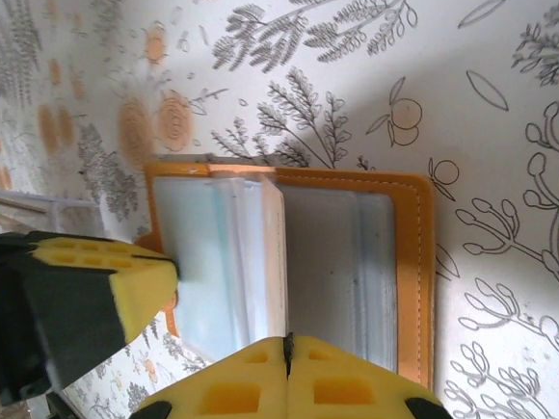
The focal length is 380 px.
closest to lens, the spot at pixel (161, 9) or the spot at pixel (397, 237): spot at pixel (397, 237)
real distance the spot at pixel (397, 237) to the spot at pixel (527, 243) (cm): 3
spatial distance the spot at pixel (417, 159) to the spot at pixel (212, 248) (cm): 10
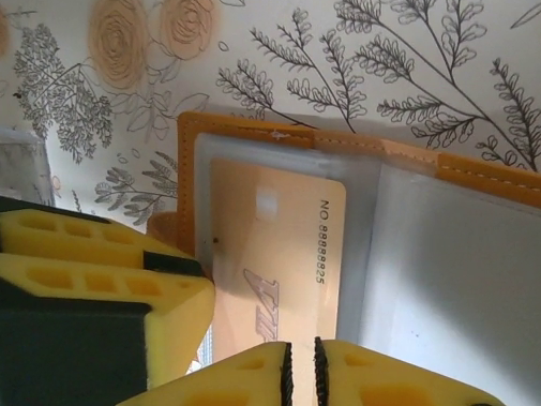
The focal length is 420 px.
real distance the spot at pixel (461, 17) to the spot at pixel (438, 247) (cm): 6
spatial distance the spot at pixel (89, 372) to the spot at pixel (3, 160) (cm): 20
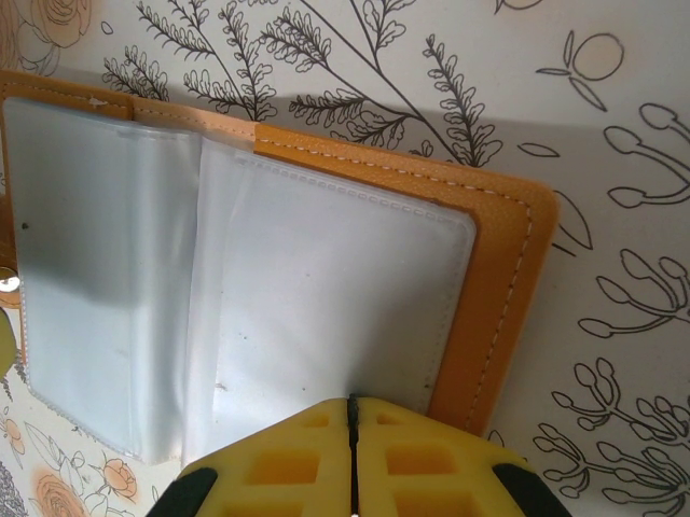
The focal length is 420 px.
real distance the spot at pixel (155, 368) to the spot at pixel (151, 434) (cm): 2
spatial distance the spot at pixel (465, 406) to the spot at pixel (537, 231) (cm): 4
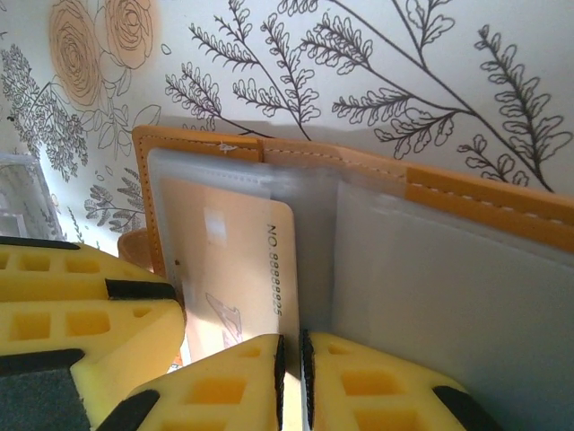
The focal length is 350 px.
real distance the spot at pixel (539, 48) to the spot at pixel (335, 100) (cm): 4
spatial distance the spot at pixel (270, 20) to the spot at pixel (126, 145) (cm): 8
